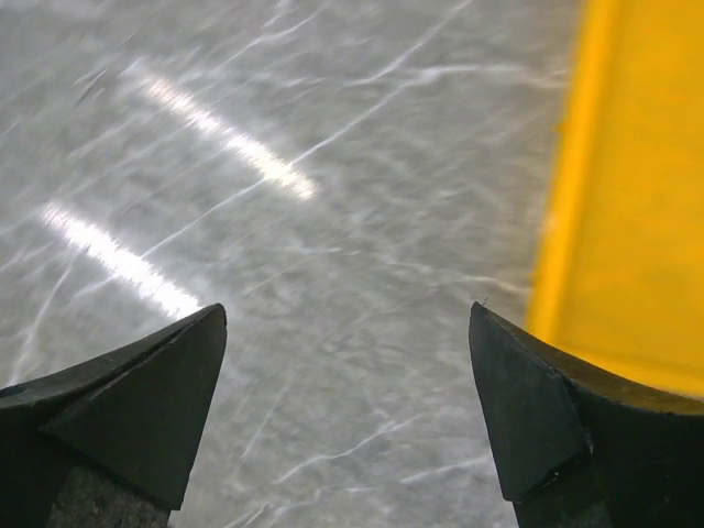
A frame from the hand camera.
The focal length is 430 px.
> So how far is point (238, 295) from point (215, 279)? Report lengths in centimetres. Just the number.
2.3
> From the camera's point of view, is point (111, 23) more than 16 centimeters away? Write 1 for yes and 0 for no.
1
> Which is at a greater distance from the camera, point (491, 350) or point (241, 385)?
point (241, 385)
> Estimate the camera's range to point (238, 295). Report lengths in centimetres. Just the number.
35.8
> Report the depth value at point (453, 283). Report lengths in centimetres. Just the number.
36.0
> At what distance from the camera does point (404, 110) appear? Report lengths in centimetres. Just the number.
36.6
